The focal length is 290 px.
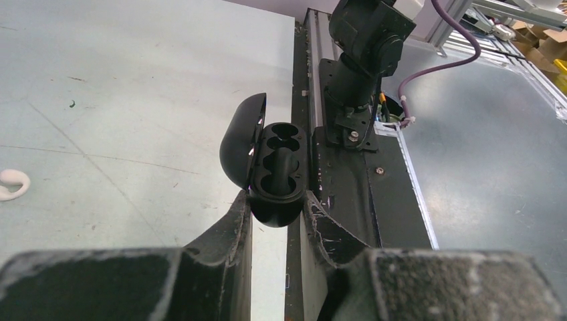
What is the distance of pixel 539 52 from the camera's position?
2817 mm

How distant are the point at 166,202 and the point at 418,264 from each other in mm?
269

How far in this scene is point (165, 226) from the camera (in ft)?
0.835

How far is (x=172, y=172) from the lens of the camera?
11.46 inches

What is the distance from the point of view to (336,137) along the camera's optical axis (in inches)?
14.34

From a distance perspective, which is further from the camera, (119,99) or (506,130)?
(506,130)

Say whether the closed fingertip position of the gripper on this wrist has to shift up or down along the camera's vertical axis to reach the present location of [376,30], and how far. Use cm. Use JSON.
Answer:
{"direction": "up", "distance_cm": 15.6}

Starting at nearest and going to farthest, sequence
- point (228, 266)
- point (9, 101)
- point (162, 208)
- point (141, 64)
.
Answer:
1. point (228, 266)
2. point (162, 208)
3. point (9, 101)
4. point (141, 64)

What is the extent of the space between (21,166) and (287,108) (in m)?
0.292

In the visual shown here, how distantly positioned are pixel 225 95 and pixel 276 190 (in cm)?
29.7

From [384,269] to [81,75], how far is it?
16.78 inches

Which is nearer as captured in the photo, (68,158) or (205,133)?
(68,158)

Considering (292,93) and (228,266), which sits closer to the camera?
(228,266)

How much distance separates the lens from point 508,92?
0.582m

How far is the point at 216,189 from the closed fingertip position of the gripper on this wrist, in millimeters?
157

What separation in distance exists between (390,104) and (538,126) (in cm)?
29.9

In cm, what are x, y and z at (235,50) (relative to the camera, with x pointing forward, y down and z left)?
(46.5, -17.9, 8.1)

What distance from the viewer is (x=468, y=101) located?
0.519 meters

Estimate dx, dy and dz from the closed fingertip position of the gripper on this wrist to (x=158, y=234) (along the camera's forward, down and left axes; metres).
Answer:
(0.099, 0.046, 0.108)

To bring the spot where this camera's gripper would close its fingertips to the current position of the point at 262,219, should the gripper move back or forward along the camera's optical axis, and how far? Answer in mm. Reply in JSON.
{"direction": "back", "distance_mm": 29}

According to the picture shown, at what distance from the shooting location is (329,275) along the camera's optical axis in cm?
6.2

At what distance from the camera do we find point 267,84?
42.4 centimetres

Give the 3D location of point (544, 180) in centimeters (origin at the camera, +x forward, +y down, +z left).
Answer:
(41.5, 2.9, -37.8)

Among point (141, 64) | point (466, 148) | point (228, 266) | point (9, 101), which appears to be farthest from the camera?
point (466, 148)

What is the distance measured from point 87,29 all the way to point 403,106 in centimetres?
48.5

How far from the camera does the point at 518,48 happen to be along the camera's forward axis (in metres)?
0.796

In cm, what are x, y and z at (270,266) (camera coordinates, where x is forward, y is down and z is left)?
(25.2, 9.3, 1.3)
